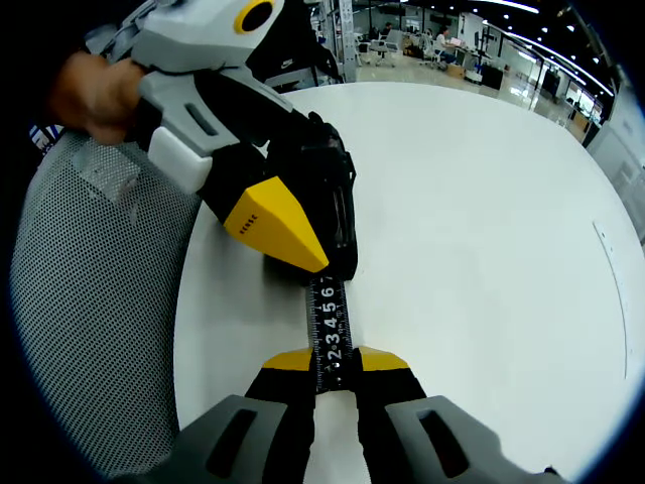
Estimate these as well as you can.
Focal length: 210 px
How far back from the lens is the tape measure case at 320,186, in cm?
Answer:
9.9 centimetres
How far back from the lens is pixel 483,297, in cm?
Answer:
13.0 centimetres
whether the blade at 330,315 is farther from the viewer than pixel 444,199
Answer:
No
For this image, determine the depth of pixel 206,378. (in cm)
Answer:
11.9 centimetres
Is pixel 227,387 nearer than 5.9 centimetres to the camera or not?
Answer:
No
I'm trying to tell which is farther from the camera, pixel 501,308 or pixel 289,254.
Answer:
Pixel 501,308
